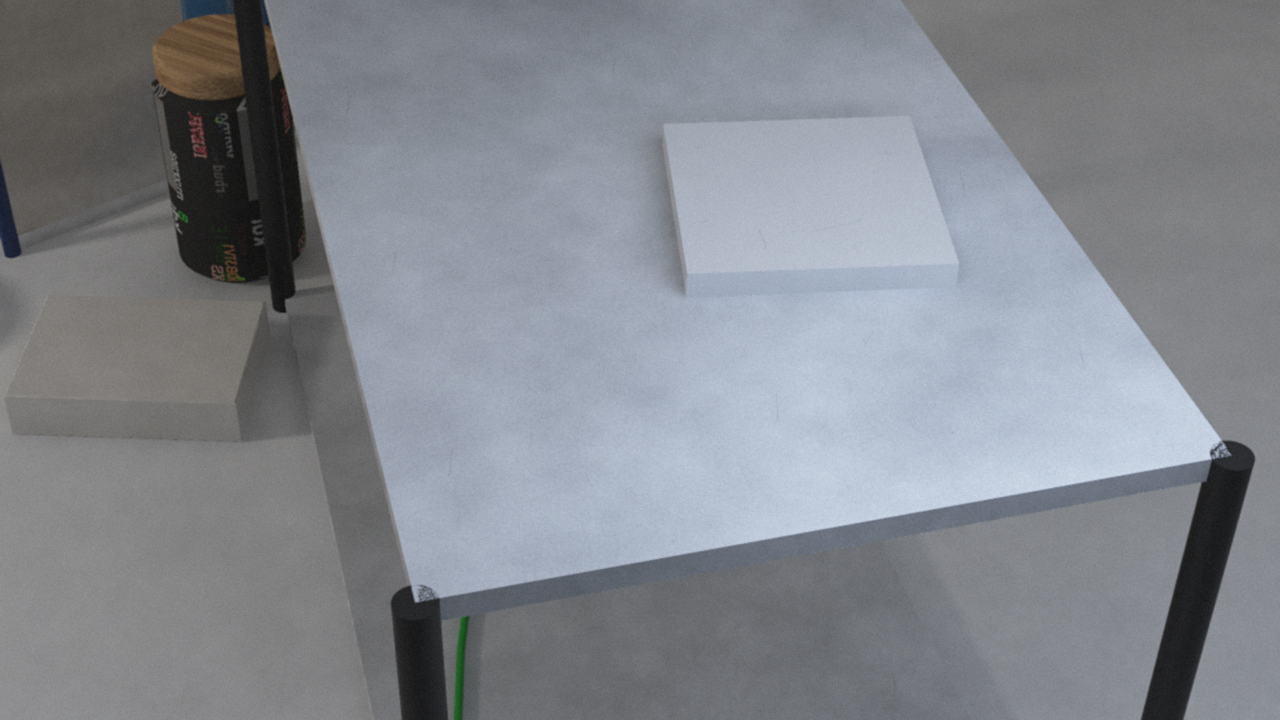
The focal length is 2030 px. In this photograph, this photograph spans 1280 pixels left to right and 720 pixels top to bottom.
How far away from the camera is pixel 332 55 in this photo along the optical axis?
753mm

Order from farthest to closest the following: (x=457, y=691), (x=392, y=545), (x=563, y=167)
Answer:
(x=392, y=545), (x=457, y=691), (x=563, y=167)

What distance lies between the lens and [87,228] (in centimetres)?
111.5

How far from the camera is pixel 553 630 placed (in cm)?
87.6

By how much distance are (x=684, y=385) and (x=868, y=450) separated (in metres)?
0.060

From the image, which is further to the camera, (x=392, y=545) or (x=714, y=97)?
(x=392, y=545)

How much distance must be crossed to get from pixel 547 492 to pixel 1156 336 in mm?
567

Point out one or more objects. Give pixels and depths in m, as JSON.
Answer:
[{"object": "tile", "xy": [805, 207], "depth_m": 0.665}]

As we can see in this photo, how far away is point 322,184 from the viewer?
2.258 feet

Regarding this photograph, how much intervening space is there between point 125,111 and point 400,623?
0.730m

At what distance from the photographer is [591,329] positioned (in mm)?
629

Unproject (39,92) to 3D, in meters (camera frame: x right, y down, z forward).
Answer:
(-0.357, -0.159, 1.205)

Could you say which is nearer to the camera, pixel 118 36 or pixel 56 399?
pixel 56 399

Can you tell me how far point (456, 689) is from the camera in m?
0.845

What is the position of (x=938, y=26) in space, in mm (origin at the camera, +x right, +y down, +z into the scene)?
(191, -214, 1297)

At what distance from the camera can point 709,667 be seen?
86.1cm

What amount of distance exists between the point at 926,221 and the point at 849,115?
0.265 feet

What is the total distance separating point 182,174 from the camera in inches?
40.74
